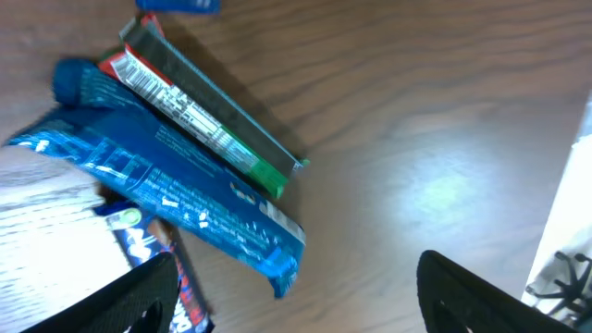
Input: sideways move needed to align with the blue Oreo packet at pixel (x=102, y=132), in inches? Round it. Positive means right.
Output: -4
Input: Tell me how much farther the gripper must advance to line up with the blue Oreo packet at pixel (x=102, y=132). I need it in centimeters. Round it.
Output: 6
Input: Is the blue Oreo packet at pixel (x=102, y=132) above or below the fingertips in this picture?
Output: above
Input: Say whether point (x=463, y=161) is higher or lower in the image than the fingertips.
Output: higher
